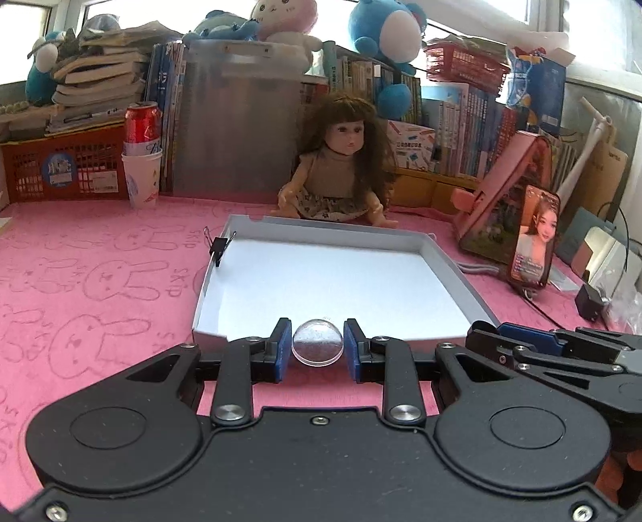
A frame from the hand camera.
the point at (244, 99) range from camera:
502 millimeters
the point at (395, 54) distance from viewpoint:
552 millimeters
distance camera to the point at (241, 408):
61 millimeters
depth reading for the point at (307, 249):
419 millimeters
